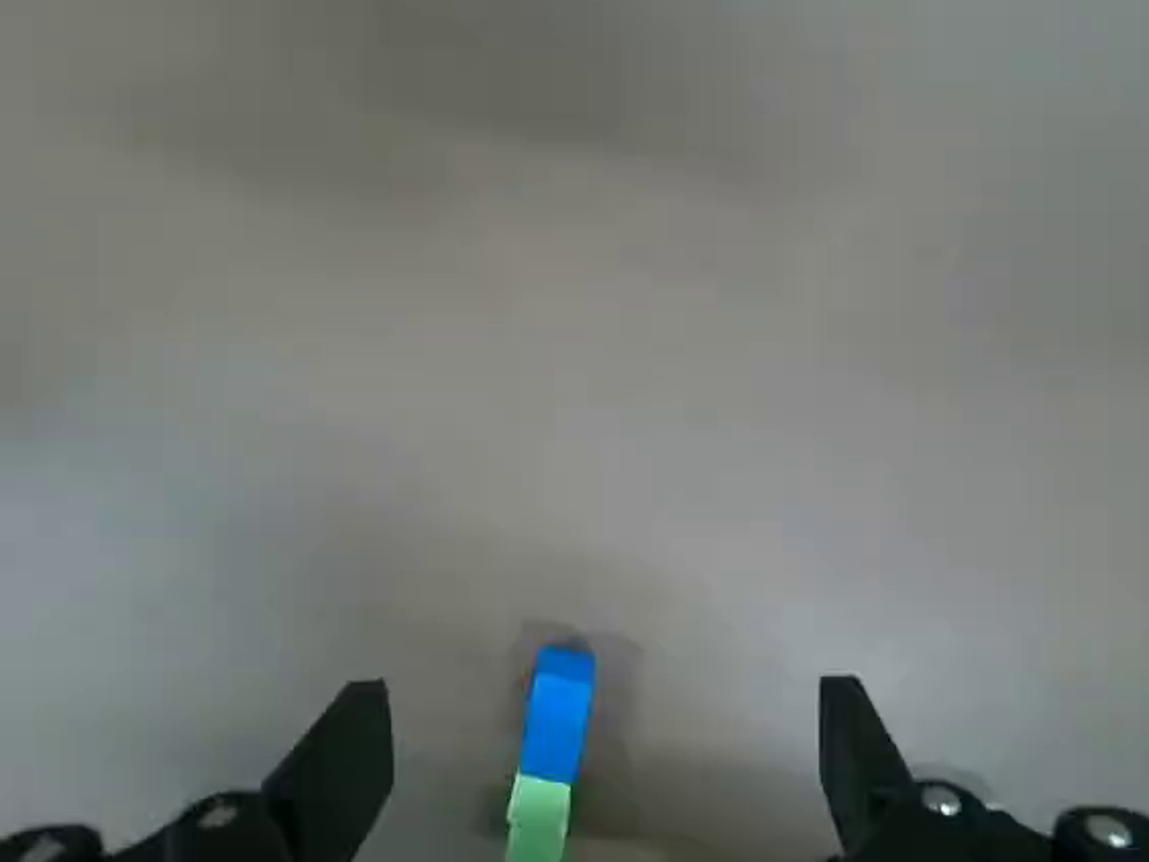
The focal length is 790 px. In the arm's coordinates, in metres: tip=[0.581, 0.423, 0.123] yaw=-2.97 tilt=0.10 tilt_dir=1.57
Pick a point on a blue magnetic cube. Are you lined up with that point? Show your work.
Blue magnetic cube: pixel (563, 673)
Spot straight below the gripper: (636, 499)
Gap right in the picture ≈ -0.023 m
Gap up in the picture ≈ -0.051 m
Picture right, in the arm's axes = (cos(yaw), sin(yaw)) = (cos(-2.97), sin(-2.97)) = (-0.985, -0.171)
Picture up, in the arm's axes = (-sin(yaw), cos(yaw)) = (0.171, -0.985)
Move = gap right × picture right + gap up × picture up = -0.023 × (-0.985, -0.171) + (-0.051) × (0.171, -0.985) = (0.014, 0.054) m
Target = tip + move = (0.581, 0.423) + (0.014, 0.054) = (0.595, 0.477) m
Length of the move = √(0.014² + 0.054²) = 0.056 m
Lined up (within 0.02 m)? 0.056 ≥ 0.02, so no
